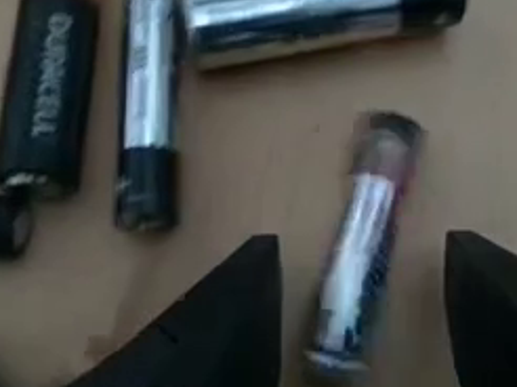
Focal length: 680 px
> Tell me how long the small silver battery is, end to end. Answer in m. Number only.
0.045
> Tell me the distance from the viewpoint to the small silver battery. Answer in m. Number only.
0.107
